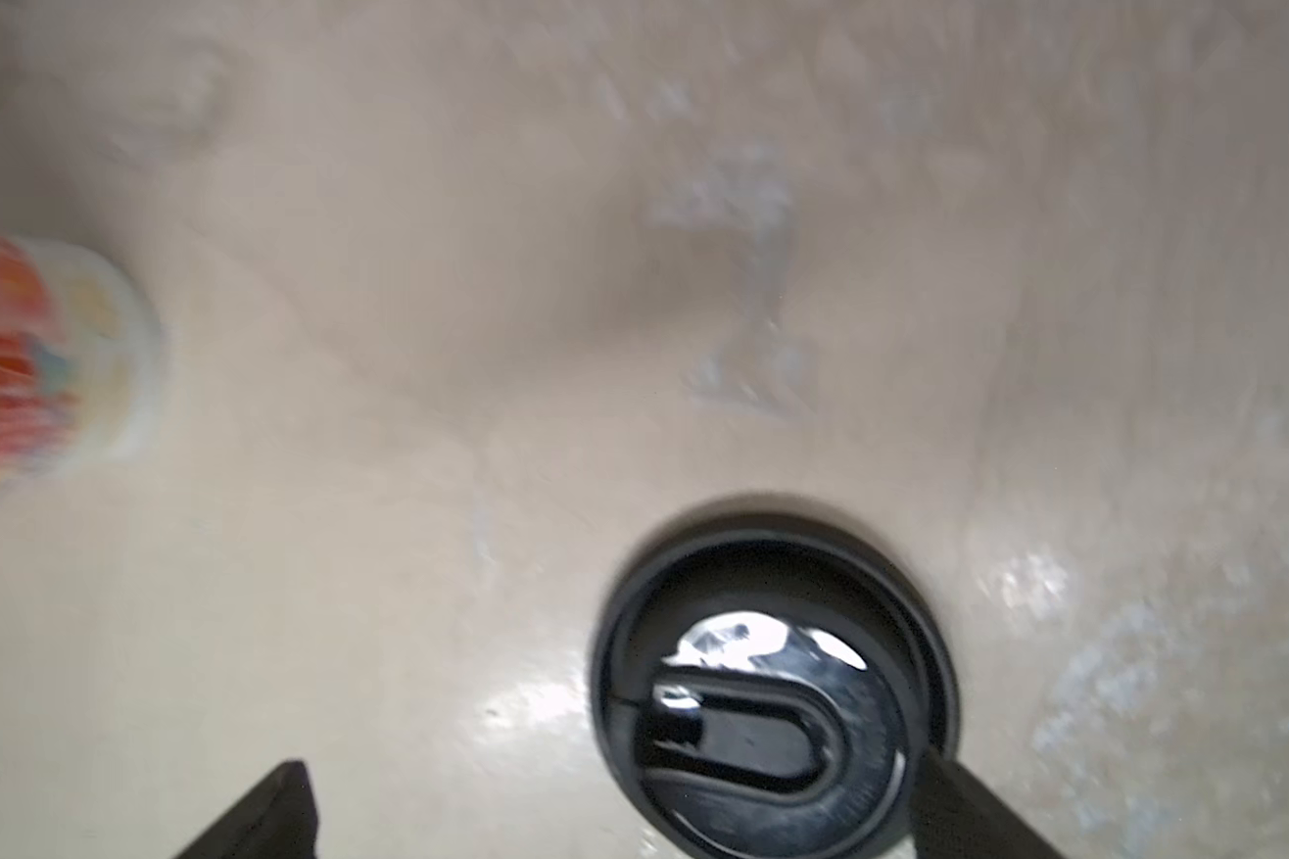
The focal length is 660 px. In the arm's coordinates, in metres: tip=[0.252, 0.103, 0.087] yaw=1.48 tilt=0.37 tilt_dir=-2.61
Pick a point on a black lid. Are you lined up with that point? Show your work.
Black lid: at (770, 666)
Spot straight below the gripper: (680, 619)
Gap right in the picture ≈ 0.021 m
Gap up in the picture ≈ -0.008 m
Picture right, in the arm's axes = (cos(yaw), sin(yaw)) = (cos(1.48), sin(1.48)) = (0.091, 0.996)
Picture up, in the arm's axes = (-sin(yaw), cos(yaw)) = (-0.996, 0.091)
Move = gap right · picture right + gap up · picture up = 0.021 · (0.091, 0.996) + (-0.008) · (-0.996, 0.091) = (0.010, 0.020) m
Target = tip + move = (0.252, 0.103) + (0.010, 0.020) = (0.262, 0.123) m
Distance to move = √(0.010² + 0.020²) = 0.022 m
Lined up (within 0.02 m)? 0.022 ≥ 0.02, so no
